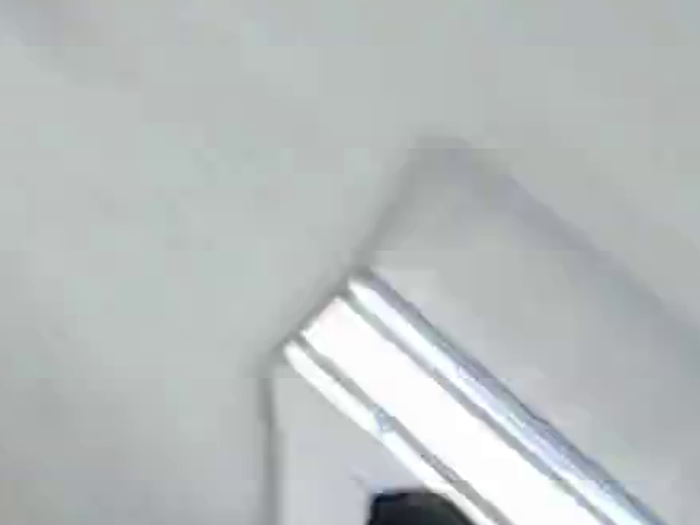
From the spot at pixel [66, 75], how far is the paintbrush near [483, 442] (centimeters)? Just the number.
12.9
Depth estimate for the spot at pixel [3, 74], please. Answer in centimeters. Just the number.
33.4
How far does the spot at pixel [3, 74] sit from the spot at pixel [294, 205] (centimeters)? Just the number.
7.6
